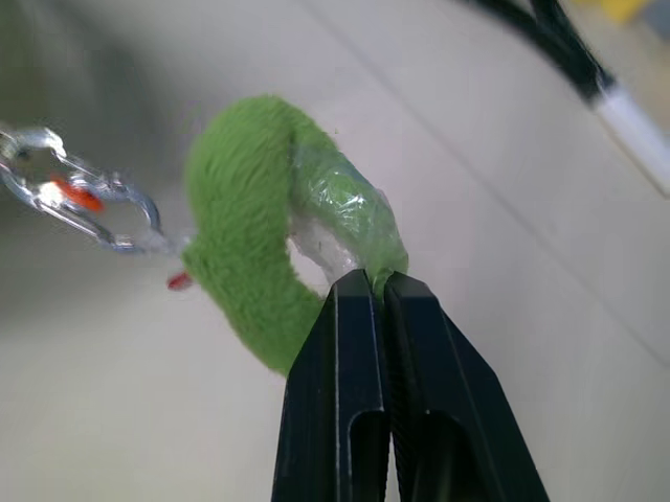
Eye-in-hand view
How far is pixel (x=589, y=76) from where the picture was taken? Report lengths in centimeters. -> 38.6
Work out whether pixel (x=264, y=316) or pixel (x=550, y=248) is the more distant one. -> pixel (x=550, y=248)
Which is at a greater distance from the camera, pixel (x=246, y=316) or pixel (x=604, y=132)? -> pixel (x=604, y=132)
